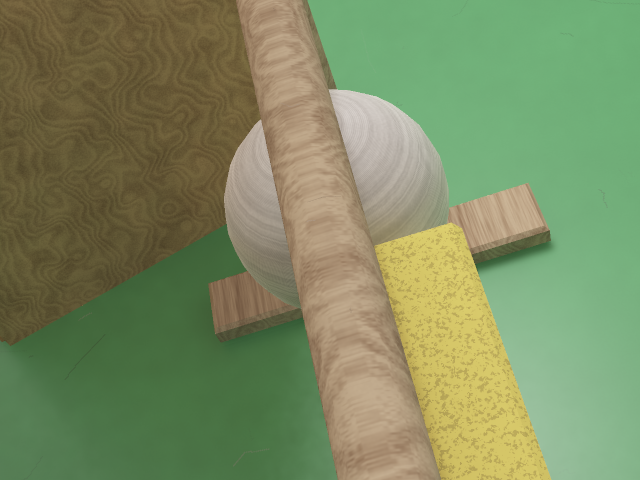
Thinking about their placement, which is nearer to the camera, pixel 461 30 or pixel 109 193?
pixel 109 193

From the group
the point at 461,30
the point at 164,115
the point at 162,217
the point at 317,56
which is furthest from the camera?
the point at 461,30

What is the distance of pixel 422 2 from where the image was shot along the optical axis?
55.6 cm

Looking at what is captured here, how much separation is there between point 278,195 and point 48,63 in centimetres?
20.4

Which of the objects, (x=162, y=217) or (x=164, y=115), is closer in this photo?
(x=164, y=115)

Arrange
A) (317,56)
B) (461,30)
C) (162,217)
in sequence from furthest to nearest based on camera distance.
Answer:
(461,30) → (162,217) → (317,56)

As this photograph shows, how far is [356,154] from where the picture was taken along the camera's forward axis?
0.825ft

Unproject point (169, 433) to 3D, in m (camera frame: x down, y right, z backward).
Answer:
(0.087, -0.068, -0.425)

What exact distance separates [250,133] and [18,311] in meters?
0.242

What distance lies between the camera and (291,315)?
439mm

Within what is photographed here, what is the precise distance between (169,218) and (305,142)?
263mm

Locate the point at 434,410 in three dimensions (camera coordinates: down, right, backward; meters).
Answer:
(0.036, 0.024, -0.202)

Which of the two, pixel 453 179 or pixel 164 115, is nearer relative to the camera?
pixel 164 115

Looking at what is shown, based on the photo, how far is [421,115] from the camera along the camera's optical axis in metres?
0.502

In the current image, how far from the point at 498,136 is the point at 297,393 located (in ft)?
0.550

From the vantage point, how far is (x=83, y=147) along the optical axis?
1.376ft

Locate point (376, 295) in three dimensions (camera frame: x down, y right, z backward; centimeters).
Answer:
(1.1, 1.1, -19.2)

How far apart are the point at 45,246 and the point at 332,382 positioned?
0.978 feet

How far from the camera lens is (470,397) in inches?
7.92

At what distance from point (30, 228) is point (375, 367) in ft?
0.970

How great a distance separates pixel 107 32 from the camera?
0.387m

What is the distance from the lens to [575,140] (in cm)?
46.6

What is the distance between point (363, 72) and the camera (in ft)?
1.750
